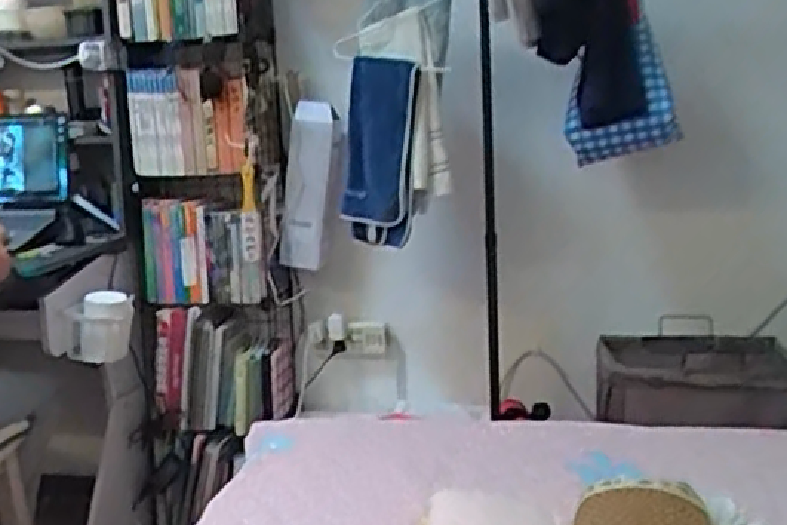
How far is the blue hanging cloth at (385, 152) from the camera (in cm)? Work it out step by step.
Opposite edges: (388, 57), (373, 244)
Real size ≈ 37.8 cm
Size in pixels = √((388 - 373)² + (244 - 57)²) = 188 px
Focal length ≈ 870 px
Depth = focal length × real size / size in pixels = 870 × 37.8 / 188 = 174.9 cm
